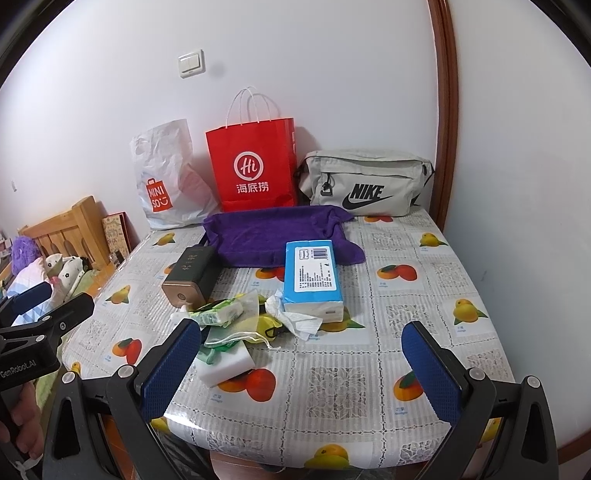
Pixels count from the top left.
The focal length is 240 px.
Calculate the distance from the surface at [170, 165] to the surface at [394, 164].
A: 43.5 cm
B: 62.0 cm
C: 88.4 cm
Answer: B
Could you estimate how far the surface at [116, 147] is from the camera?
A: 19.8 cm
B: 10.4 cm
C: 71.5 cm
D: 37.6 cm
Answer: C
depth of the surface at [484, 243]
A: 77.1 cm
B: 21.5 cm
C: 50.3 cm
D: 32.9 cm
Answer: C
Depth estimate for the surface at [394, 164], please.
A: 32.6 cm
B: 60.1 cm
C: 17.7 cm
Answer: B
what's the real distance the surface at [221, 95] to the surface at [484, 243]
A: 89.8 cm
B: 22.1 cm
C: 44.5 cm
Answer: A
